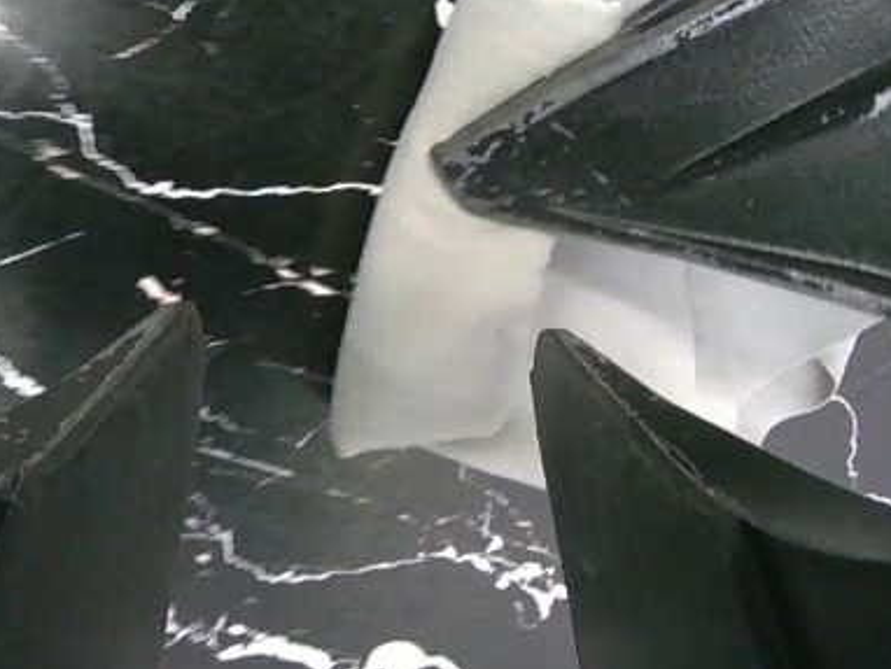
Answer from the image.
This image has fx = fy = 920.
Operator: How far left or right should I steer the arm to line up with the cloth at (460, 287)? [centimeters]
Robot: Right: 1.7 centimeters
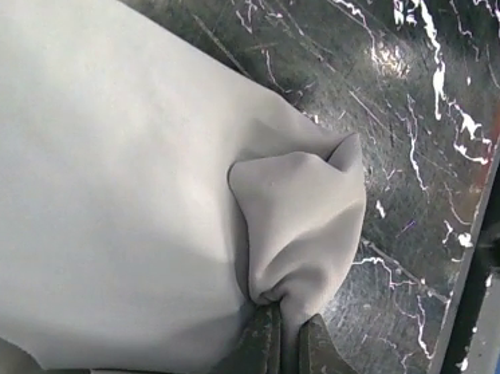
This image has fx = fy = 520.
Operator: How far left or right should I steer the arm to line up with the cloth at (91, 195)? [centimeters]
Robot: Left: 3.9 centimeters
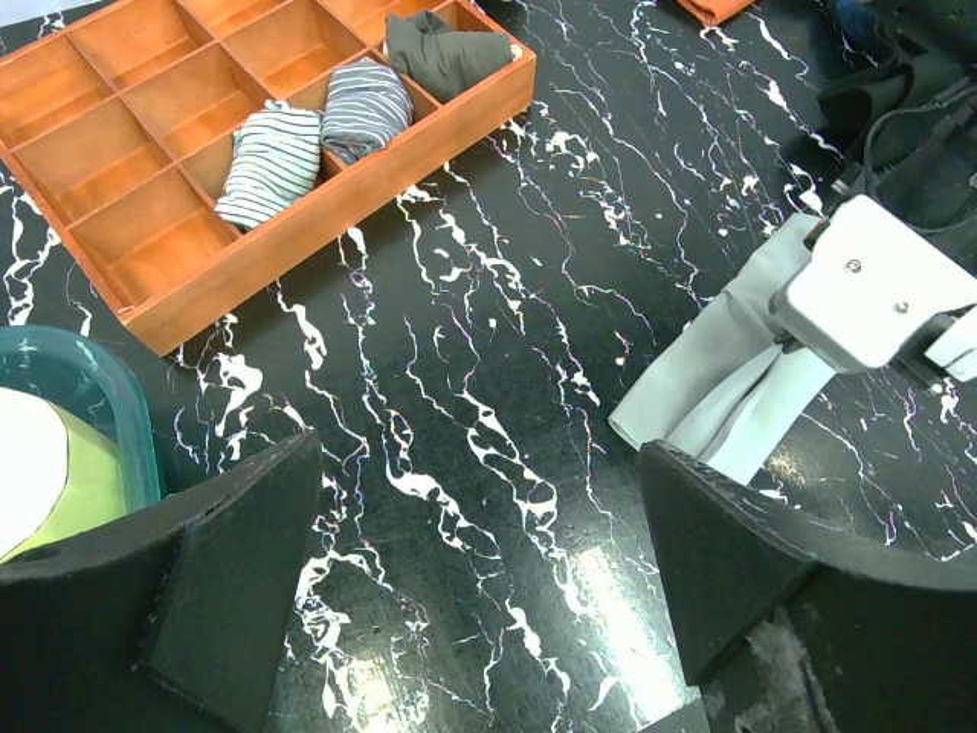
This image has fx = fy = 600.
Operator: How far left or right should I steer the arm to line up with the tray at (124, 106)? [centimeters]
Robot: Left: 26.8 centimeters
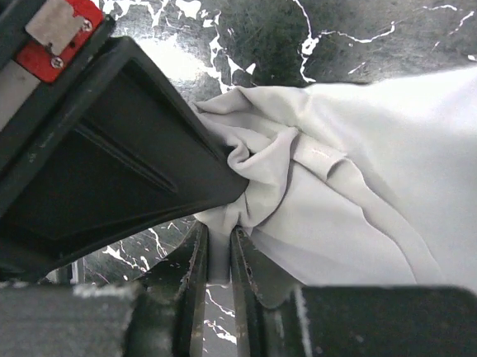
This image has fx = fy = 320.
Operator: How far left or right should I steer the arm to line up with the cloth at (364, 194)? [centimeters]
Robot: Right: 5.4 centimeters
